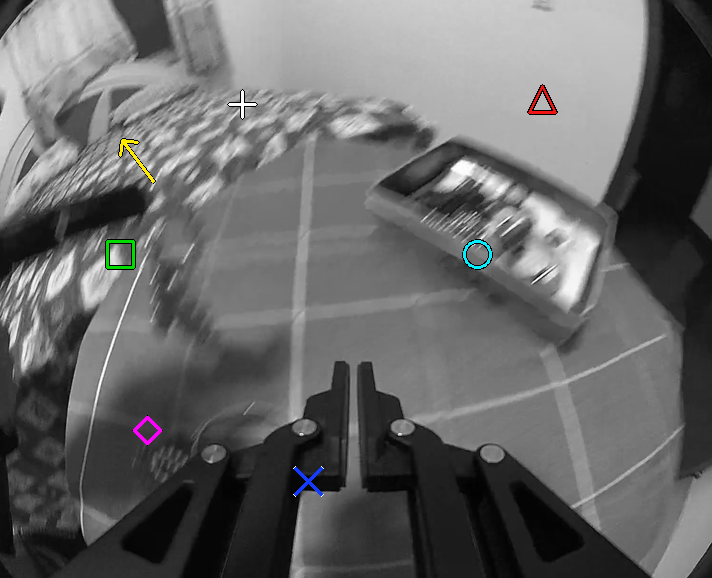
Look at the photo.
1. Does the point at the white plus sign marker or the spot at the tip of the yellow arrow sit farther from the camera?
the spot at the tip of the yellow arrow
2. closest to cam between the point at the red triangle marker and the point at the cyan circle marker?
the point at the cyan circle marker
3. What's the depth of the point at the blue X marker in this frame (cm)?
6.2cm
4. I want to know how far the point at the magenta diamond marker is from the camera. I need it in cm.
15.4cm
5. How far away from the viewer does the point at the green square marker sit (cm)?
29.4cm
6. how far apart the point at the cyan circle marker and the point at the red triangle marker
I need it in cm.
120.5cm
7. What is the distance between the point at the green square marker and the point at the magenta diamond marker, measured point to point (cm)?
26.3cm
